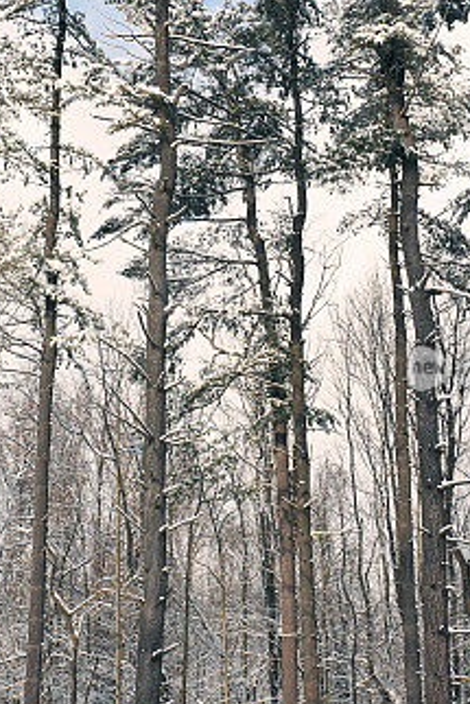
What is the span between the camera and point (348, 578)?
31.6 m

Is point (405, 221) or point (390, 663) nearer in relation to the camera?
point (405, 221)

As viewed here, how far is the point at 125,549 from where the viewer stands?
86.3 feet

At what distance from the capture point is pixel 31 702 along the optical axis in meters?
13.3

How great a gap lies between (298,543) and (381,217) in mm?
6832

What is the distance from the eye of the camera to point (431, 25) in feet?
42.3

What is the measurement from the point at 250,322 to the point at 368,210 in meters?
3.63

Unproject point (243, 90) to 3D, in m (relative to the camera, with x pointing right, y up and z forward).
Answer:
(0.14, 5.36, 17.76)

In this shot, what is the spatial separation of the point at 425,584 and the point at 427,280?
12.7ft

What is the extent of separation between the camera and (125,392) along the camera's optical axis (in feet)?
61.4

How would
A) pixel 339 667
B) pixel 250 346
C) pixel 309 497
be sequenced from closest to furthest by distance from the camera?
pixel 250 346 → pixel 309 497 → pixel 339 667

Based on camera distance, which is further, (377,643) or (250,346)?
(377,643)

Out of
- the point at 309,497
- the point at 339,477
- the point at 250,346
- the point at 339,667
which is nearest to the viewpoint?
the point at 250,346

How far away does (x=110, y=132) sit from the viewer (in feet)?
38.0

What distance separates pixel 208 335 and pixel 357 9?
6.20m

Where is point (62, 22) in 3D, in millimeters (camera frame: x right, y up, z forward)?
(-3104, 5844, 15142)

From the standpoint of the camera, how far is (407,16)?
11.5 m

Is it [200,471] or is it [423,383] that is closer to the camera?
[423,383]

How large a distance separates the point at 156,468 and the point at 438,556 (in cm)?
367

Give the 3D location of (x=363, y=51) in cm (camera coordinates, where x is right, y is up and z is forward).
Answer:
(177, 419, 1221)

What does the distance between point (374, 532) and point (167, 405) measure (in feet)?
67.8

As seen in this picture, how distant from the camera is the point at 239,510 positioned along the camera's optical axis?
91.7 ft

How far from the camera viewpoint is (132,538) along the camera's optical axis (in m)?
22.9
